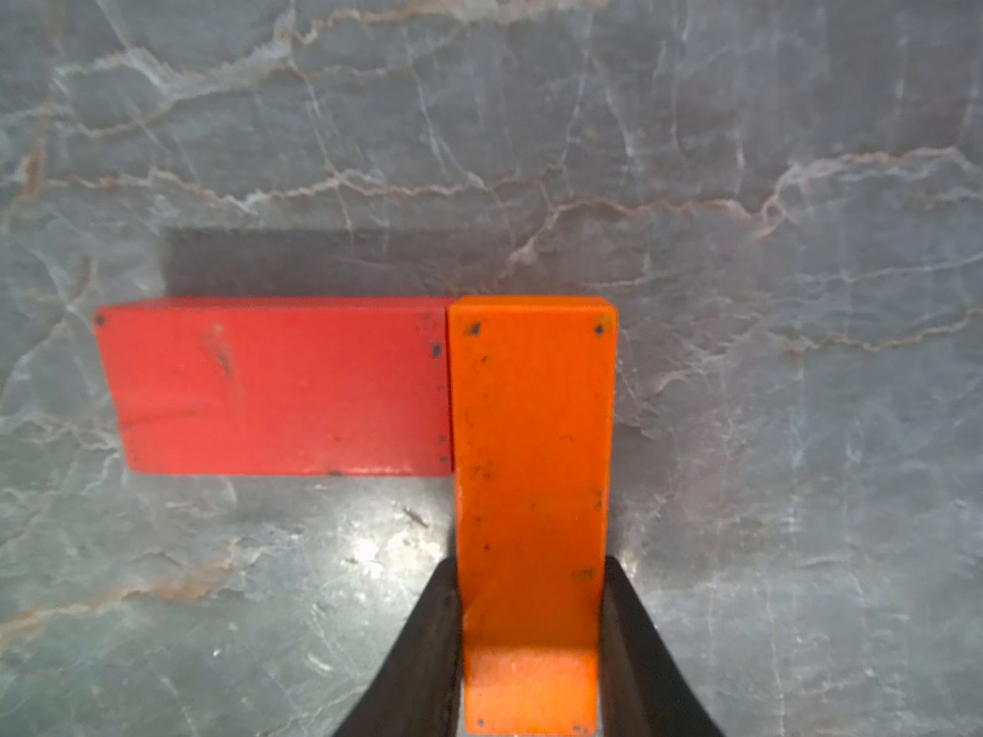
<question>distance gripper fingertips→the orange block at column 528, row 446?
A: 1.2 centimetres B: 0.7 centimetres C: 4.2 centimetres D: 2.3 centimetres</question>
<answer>C</answer>
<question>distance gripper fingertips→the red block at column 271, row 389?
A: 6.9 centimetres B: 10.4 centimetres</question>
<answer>A</answer>
